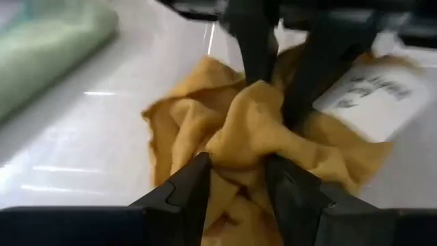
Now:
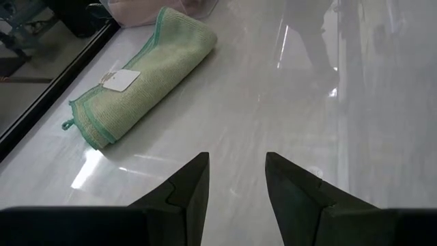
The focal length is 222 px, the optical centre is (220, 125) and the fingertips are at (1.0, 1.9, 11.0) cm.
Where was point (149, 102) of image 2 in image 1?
[12, 97]
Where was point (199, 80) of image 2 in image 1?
[94, 70]
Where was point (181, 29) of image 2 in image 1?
[70, 1]
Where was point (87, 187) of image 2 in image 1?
out of view
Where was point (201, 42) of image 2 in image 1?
[97, 20]
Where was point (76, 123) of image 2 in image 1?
out of view
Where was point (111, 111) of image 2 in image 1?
out of view
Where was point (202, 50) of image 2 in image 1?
[98, 31]
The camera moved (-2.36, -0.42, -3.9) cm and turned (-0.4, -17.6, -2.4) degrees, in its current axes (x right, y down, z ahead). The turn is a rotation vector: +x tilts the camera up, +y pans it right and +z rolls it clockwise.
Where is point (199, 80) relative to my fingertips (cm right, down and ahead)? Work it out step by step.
In image 1: (94, 70)
Lens distortion: small
With the camera's turn undone = (94, 70) rotated by (0.4, 17.6, 2.4) degrees = (175, 71)
Parallax in x = 175 - 199 = -24 px
Pixels from centre = 175 - 220 = -45 px
Depth = (focal length * move right - pixels from centre * move ahead) / parallax = (222 * (-2.36) - (-45) * (-3.9)) / (-24) = (-523.92 - 175.5) / (-24) = -699.42 / (-24) = 29.1 cm
Right of the camera = (x - centre x) * depth / focal length = (199 - 220) * 29.1 / 222 = -2.8 cm
Down from the camera = (y - centre y) * depth / focal length = (80 - 125) * 29.1 / 222 = -5.9 cm
Offset = (right, down, depth) - fingertips = (-2.8, -5.9, 29.1) - (1.0, 1.9, 11.0) = (-3.8, -7.8, 18.1) cm
Between the fingers? no
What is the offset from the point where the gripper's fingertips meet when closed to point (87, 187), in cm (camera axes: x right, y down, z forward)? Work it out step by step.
In image 1: out of view, so can't triangulate
Estimated depth: about 23.7 cm
Right of the camera: about -14.4 cm
Down from the camera: about 6.7 cm
Offset = (right, down, depth) - fingertips = (-14.4, 6.7, 23.7) - (1.0, 1.9, 11.0) = (-15.4, 4.8, 12.7) cm
Between the fingers? no
